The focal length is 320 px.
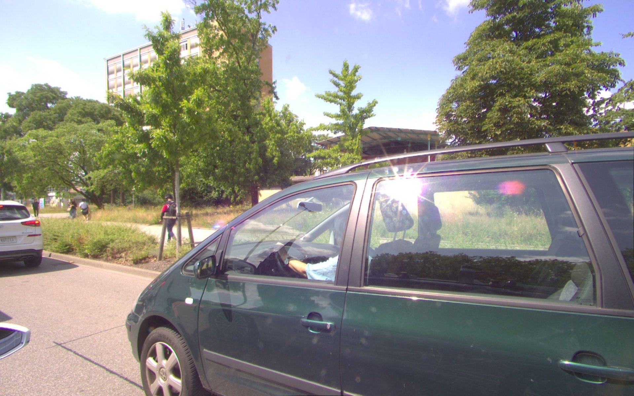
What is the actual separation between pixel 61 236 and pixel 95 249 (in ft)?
8.59

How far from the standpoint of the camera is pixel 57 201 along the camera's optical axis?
45.9m

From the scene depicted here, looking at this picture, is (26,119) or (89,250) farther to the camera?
(26,119)

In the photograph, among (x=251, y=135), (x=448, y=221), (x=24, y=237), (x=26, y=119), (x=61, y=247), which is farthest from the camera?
(x=26, y=119)

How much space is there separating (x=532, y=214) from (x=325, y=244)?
7.11 feet

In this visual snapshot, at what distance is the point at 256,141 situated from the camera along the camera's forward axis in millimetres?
20015

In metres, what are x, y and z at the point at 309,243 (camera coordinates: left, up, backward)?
(0.09, -0.41, -3.47)

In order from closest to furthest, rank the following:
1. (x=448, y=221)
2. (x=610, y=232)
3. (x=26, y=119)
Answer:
(x=610, y=232)
(x=448, y=221)
(x=26, y=119)

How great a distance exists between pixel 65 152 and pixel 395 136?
39.0 m

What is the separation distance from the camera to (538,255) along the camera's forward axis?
2475 millimetres

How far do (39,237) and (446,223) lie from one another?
9.75m

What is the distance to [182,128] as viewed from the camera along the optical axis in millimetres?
7438

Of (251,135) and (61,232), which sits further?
(251,135)

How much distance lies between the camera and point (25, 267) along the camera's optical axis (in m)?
7.92

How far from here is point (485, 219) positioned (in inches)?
52.6

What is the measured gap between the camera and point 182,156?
7.54 meters

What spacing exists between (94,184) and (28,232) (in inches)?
841

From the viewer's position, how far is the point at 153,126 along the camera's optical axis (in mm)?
7611

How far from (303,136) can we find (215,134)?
32.1ft

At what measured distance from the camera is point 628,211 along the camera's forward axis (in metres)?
1.13

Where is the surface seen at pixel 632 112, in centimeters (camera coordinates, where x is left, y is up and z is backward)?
(-1545, 434, -1588)

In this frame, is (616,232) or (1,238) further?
(1,238)

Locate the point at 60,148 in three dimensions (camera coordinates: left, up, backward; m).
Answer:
(22.62, 4.66, -28.60)
